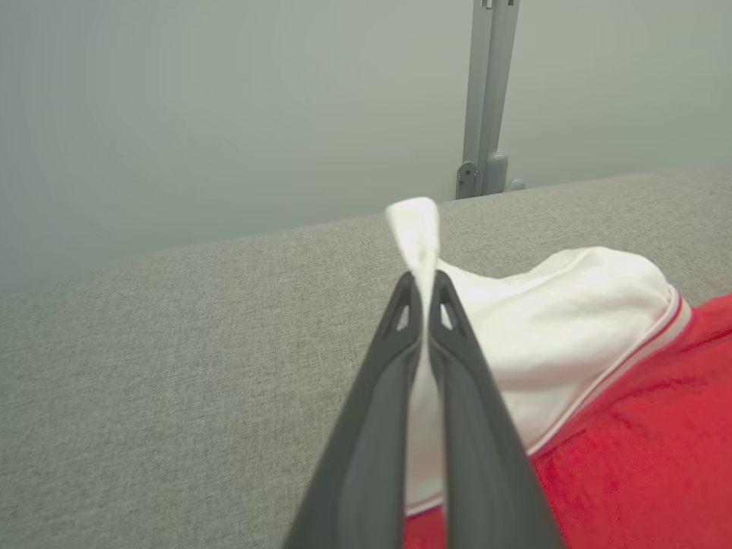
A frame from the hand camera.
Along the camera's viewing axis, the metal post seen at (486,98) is 55.5 cm out.
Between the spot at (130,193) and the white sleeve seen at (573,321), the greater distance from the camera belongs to the spot at (130,193).
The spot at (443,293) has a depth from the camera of 9.3 cm.
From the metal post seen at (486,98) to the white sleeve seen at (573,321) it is 54.2 cm.
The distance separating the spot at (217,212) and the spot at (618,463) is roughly 58.5 cm.
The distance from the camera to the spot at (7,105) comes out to 45.0 cm.
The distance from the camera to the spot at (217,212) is 59.4 cm.
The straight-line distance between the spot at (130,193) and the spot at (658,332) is 62.1 cm.
